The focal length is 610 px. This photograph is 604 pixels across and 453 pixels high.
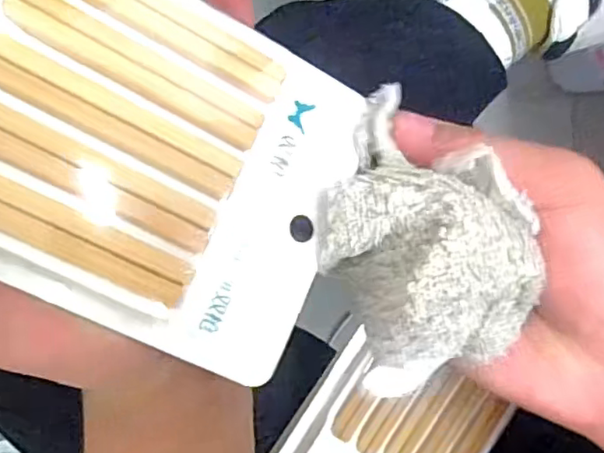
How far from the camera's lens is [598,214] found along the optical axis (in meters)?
0.20

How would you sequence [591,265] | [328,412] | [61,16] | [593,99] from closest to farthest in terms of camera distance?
[61,16] < [591,265] < [328,412] < [593,99]

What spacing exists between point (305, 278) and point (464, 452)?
21.3 centimetres

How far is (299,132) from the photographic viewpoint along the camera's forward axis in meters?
0.21

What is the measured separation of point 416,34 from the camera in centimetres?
42.6

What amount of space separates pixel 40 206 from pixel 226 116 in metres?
0.06

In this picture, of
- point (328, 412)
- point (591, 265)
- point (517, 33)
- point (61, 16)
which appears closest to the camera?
point (61, 16)

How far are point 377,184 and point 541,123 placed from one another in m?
0.87

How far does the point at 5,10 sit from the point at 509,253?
0.16 m

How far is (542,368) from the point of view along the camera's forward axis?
210mm

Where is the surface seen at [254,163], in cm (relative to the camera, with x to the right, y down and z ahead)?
(-1.6, -2.1, 20.5)

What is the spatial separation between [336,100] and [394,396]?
20.2 cm

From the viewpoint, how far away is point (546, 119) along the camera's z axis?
97.0 cm

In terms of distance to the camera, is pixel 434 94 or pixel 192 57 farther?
pixel 434 94

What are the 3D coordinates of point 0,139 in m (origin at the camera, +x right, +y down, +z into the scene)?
(-0.082, -0.024, 0.163)

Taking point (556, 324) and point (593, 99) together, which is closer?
point (556, 324)

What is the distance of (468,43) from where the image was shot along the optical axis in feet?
1.36

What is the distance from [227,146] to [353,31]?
0.942 ft

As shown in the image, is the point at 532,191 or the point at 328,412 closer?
the point at 532,191

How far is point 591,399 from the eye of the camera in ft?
0.69

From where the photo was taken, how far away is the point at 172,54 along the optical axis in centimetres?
18.4

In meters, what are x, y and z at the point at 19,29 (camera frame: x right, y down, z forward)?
(-0.079, -0.055, 0.168)

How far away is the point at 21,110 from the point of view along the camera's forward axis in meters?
0.17
